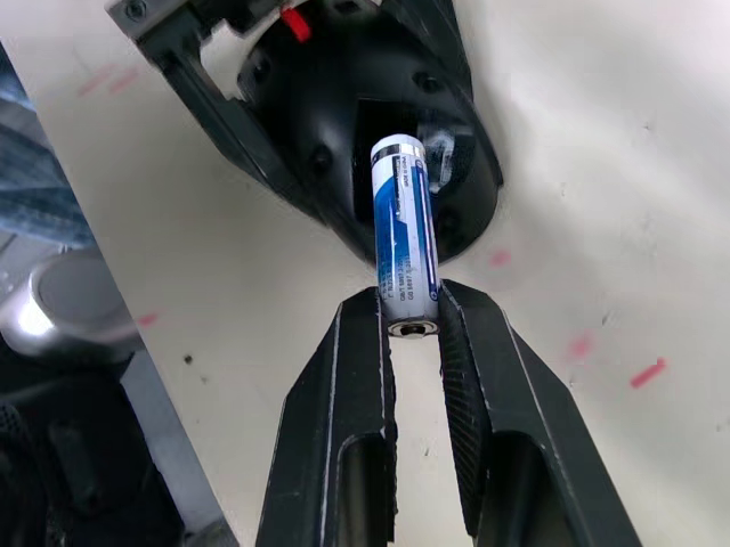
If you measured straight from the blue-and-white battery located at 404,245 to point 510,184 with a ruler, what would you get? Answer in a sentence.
I get 74 millimeters.

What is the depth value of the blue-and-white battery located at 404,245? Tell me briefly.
Looks like 97 millimeters.

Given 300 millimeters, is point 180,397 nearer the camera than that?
yes

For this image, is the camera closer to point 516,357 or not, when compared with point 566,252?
yes

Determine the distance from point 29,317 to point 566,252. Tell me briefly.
About 336 millimeters, straight-line.

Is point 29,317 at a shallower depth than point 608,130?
no

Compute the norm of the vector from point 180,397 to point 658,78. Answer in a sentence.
That's roughly 203 millimeters.

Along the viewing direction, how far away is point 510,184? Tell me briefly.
Somewhere near 154 millimeters.

